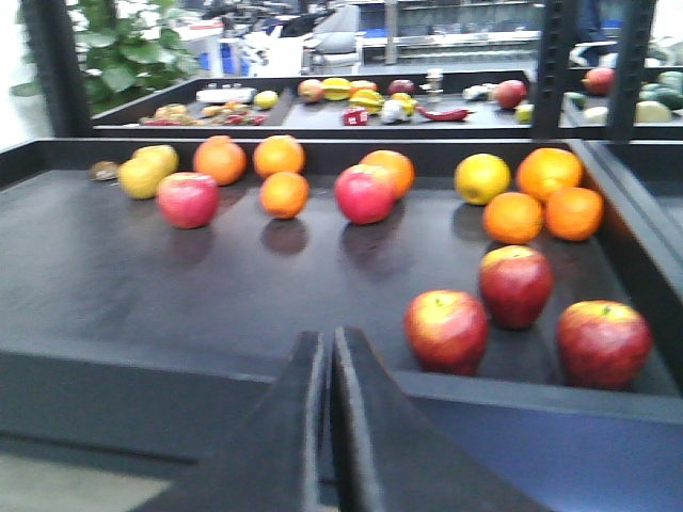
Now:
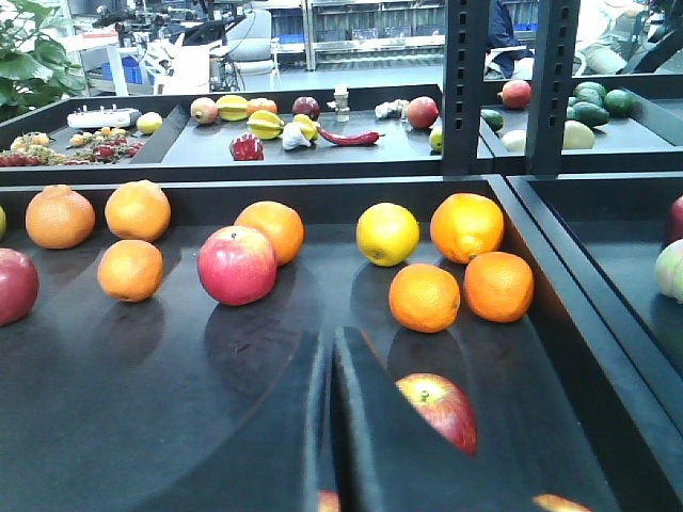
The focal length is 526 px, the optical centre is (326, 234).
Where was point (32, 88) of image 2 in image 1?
[150, 72]
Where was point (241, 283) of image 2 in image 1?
[370, 204]
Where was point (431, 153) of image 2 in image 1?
[518, 124]
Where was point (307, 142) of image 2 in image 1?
[404, 117]
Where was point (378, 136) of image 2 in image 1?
[468, 113]
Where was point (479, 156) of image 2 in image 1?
[562, 126]
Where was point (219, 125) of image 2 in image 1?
[322, 104]
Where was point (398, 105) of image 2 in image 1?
[487, 88]
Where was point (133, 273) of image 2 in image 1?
[288, 195]
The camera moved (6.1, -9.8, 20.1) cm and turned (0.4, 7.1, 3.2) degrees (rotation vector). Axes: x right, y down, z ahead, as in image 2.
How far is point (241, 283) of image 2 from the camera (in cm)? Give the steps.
Same point in image 1: (370, 204)
Lens distortion: small
Corrected for the turn = (370, 204) rotated by (-0.4, -7.1, -3.2) degrees = (303, 207)
Disparity in y = 207 − 283 = -76 px
Pixels from centre = 207 − 234 = -27 px
Depth = (focal length × move down − pixels from centre × move ahead) ÷ disparity = (526 × (-9.8) − (-27) × 20.1) ÷ (-76) = (-5154.8 − (-542.7)) ÷ (-76) = -4612.1 ÷ (-76) = 60.7 cm
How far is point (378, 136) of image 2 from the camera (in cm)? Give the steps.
Same point in image 1: (468, 113)
Lens distortion: small
Corrected for the turn = (468, 113) rotated by (-0.4, -7.1, -3.2) degrees = (393, 114)
Disparity in y = 114 − 136 = -22 px
Pixels from centre = 114 − 234 = -120 px
Depth = (focal length × move down − pixels from centre × move ahead) ÷ disparity = (526 × (-9.8) − (-120) × 20.1) ÷ (-22) = (-5154.8 − (-2412)) ÷ (-22) = -2742.8 ÷ (-22) = 124.7 cm
